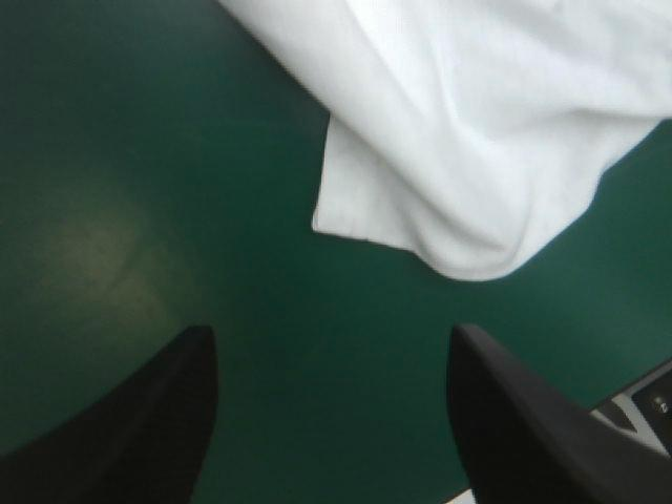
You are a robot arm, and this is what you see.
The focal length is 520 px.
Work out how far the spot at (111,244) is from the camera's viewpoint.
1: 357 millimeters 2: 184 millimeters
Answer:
2
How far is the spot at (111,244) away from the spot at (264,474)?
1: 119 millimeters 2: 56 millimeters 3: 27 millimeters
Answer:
1
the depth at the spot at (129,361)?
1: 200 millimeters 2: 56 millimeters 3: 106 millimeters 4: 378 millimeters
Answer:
1
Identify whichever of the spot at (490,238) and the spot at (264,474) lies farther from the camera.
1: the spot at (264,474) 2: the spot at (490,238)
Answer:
1
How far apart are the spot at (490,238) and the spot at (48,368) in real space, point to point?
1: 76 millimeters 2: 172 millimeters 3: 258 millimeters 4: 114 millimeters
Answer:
2
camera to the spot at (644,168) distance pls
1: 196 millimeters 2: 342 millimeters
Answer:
1
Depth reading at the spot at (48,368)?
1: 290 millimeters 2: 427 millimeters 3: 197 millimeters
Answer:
3
